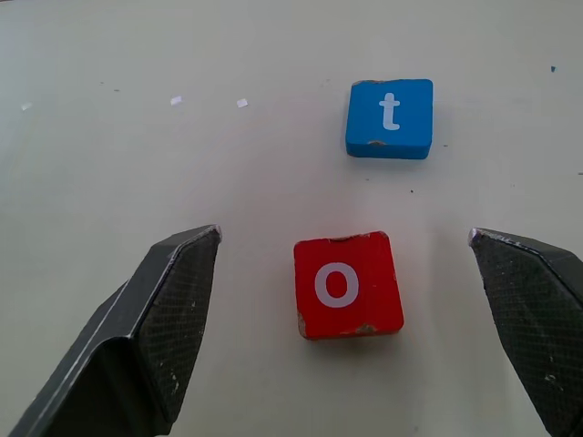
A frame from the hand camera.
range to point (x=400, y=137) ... 5.0 in
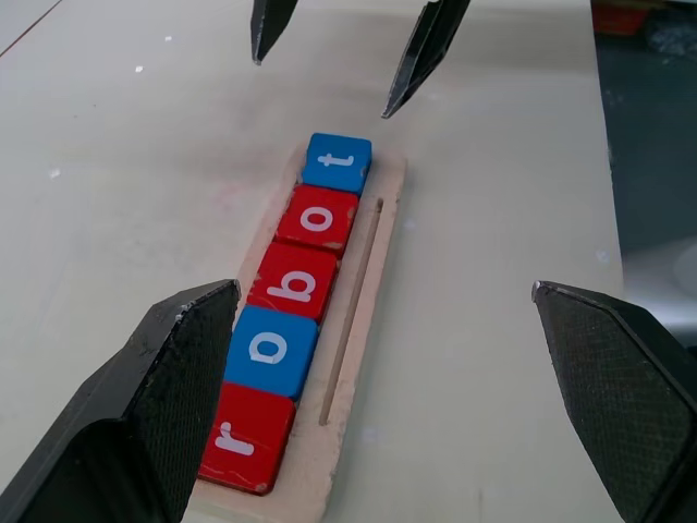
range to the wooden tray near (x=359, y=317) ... 6.7 in
